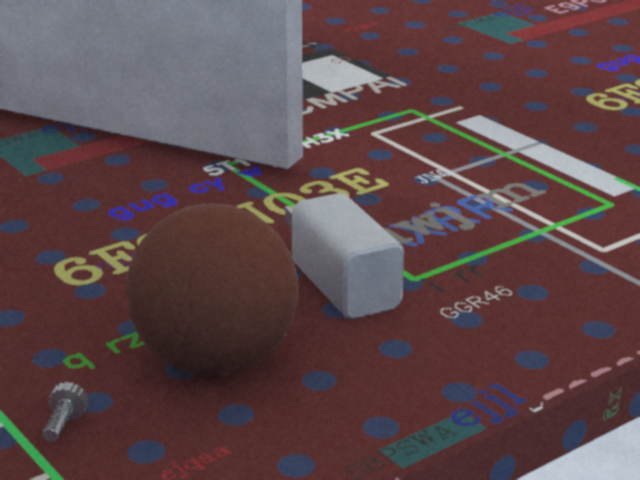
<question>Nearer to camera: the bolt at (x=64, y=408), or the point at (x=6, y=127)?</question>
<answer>the bolt at (x=64, y=408)</answer>
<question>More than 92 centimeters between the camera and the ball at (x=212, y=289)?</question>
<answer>no</answer>
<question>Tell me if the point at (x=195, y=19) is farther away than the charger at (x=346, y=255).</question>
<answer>yes</answer>
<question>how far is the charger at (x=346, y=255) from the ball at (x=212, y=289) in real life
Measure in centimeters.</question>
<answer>about 6.9 centimeters</answer>
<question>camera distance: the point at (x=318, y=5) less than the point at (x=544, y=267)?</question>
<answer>no</answer>
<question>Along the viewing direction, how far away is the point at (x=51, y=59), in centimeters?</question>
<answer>about 61.4 centimeters</answer>
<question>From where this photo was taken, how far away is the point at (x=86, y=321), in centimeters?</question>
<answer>about 47.7 centimeters</answer>
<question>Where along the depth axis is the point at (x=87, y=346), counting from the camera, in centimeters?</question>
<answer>about 46.3 centimeters</answer>
